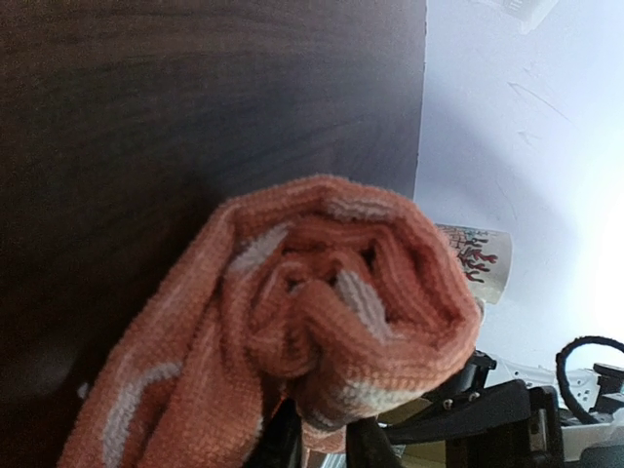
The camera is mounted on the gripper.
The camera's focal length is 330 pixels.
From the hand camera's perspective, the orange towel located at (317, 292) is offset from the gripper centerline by 5.2cm up.
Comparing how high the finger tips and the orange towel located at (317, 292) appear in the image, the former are lower.
